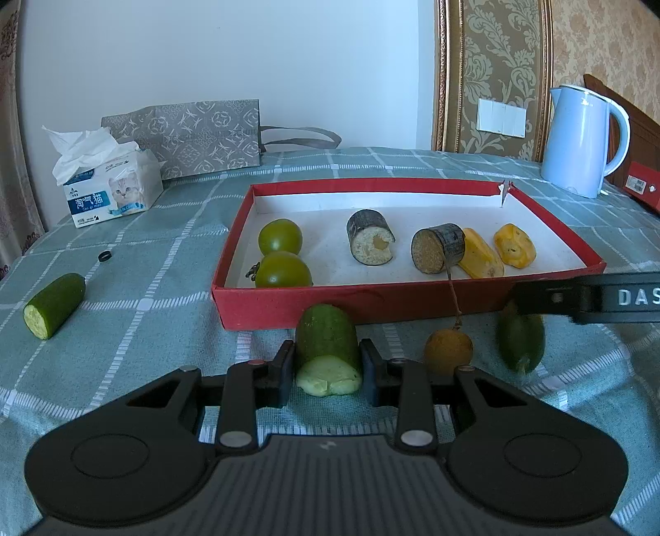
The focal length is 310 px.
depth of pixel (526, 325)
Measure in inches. approx. 5.8 in
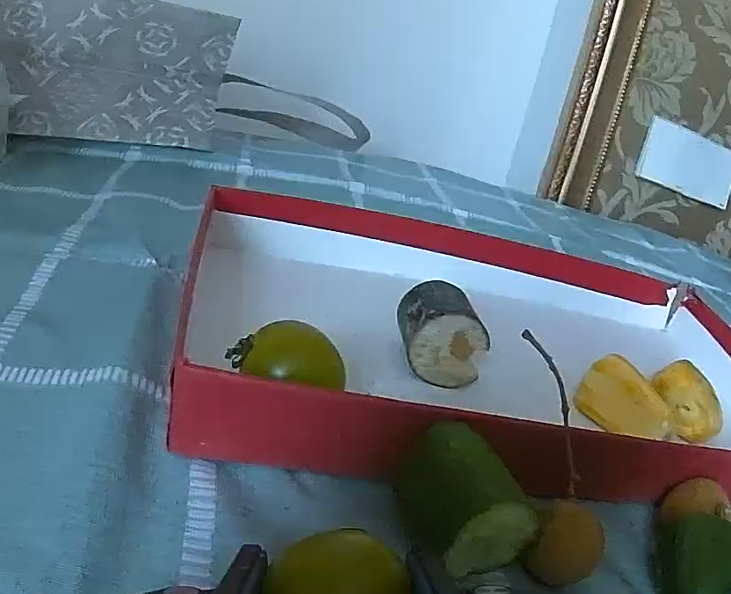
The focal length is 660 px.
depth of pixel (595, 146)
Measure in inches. approx. 31.2 in
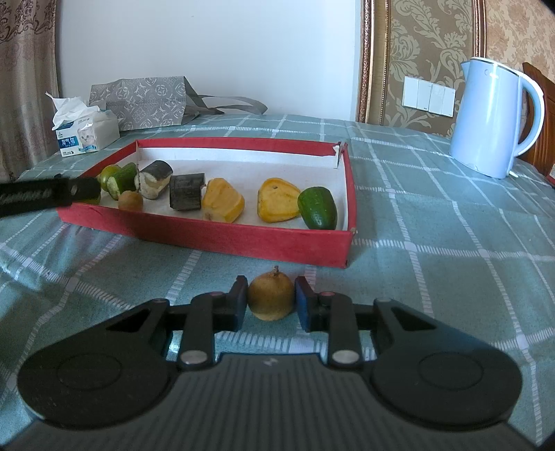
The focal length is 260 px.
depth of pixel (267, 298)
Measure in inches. approx. 5.0 in
